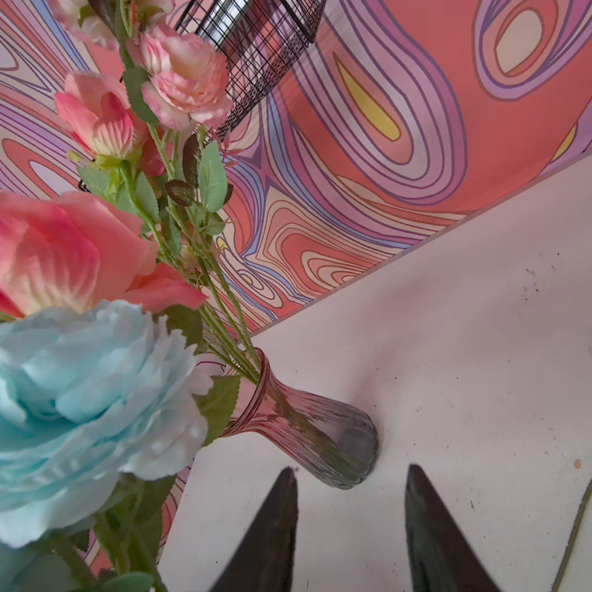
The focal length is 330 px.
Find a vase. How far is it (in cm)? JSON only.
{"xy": [319, 428], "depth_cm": 40.8}
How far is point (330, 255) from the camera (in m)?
0.740
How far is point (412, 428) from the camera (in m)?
0.444
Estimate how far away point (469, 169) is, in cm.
56.0
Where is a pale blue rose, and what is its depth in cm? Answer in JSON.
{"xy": [65, 403], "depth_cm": 9.2}
